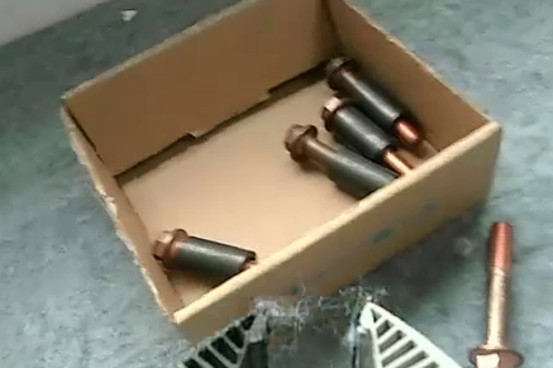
Does the cardboard box located at x=179, y=128 measure narrower than 30 cm? Yes or no?

yes

In terms of the image's left and right, which way does the copper hex-head bolt located at x=494, y=358 go to reach the cardboard box located at x=179, y=128?

left

To bring the cardboard box located at x=179, y=128 over to the copper hex-head bolt located at x=494, y=358, does the robot need to move it down or up in the image?

down

Benchmarked against the cardboard box located at x=179, y=128, is the copper hex-head bolt located at x=494, y=358 farther or closer from the viewer's standpoint?

closer

